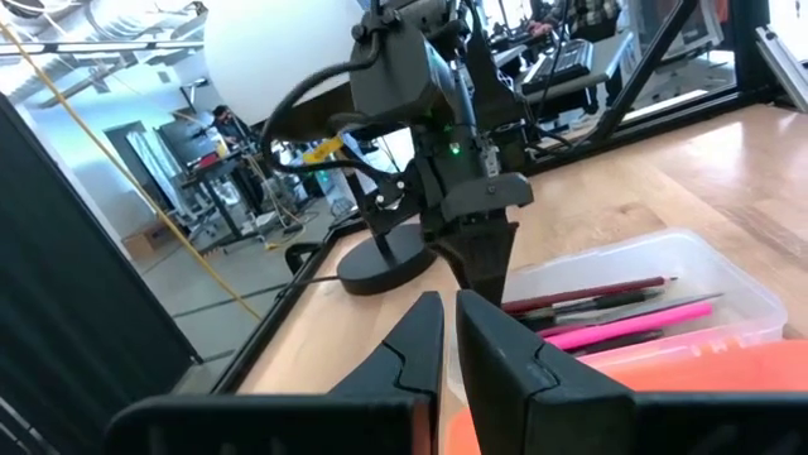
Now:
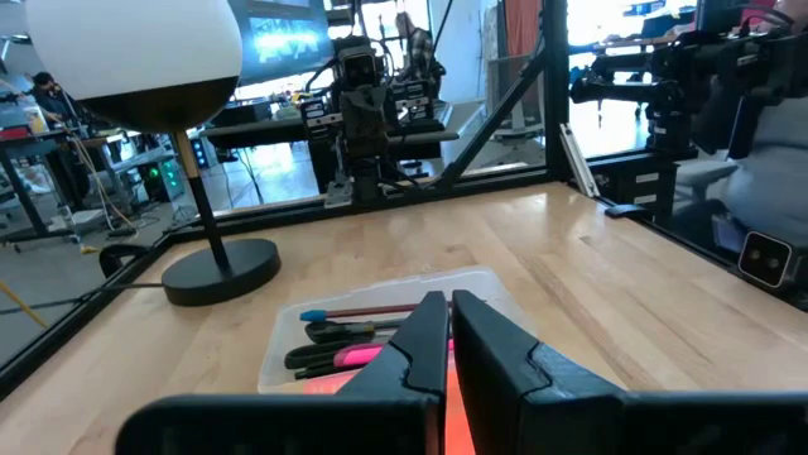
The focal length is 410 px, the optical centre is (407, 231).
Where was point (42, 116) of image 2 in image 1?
[223, 142]
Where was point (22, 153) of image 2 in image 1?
[215, 175]
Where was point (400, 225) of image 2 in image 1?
[556, 190]
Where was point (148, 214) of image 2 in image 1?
[309, 209]
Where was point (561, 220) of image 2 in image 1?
[773, 153]
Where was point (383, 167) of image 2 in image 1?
[527, 130]
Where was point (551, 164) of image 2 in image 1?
[743, 84]
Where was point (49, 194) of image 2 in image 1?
[238, 204]
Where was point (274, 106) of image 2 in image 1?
hidden
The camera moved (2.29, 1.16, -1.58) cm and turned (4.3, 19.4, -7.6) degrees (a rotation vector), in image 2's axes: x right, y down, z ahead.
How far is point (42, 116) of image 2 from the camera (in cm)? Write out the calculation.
Match in image 1: (223, 142)
Lens distortion: small
Without the rotation = (223, 142) rotated by (-4.3, -19.4, 7.6) degrees = (40, 117)
Parallax in x = 40 - 42 = -2 px, too small to triangulate
Estimated depth ≈ 323.8 cm
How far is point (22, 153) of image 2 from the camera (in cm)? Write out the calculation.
Match in image 1: (215, 175)
Lens distortion: small
Without the rotation = (215, 175) rotated by (-4.3, -19.4, 7.6) degrees = (19, 154)
Parallax in x = 19 - 22 = -3 px, too small to triangulate
Estimated depth ≈ 315.6 cm
